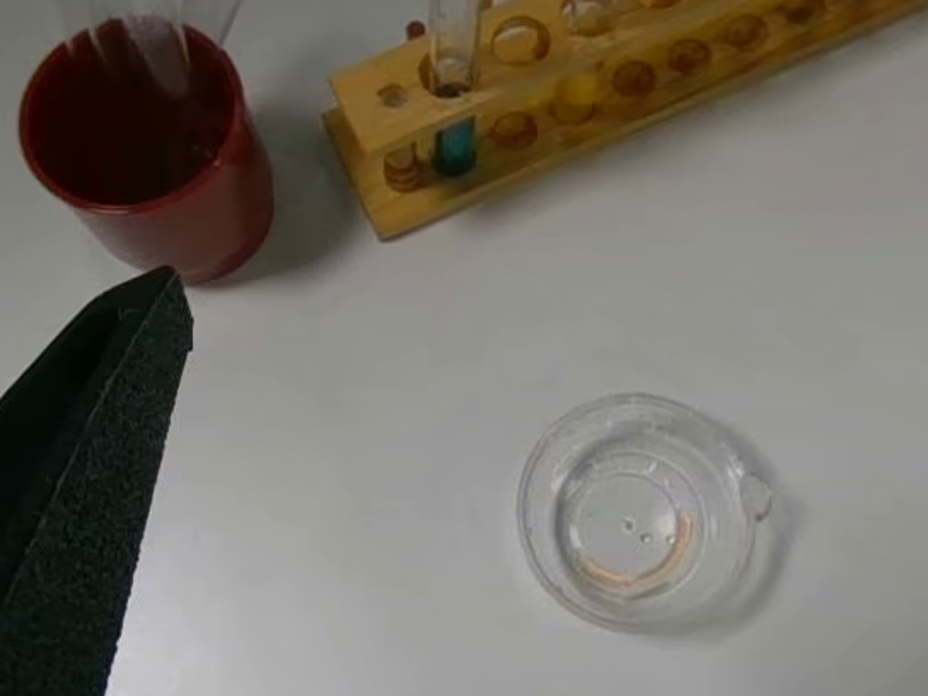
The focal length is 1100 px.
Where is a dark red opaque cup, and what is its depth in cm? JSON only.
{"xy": [147, 162], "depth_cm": 45.0}
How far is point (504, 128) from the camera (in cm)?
48.3
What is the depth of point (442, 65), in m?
0.404
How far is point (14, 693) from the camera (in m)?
0.080
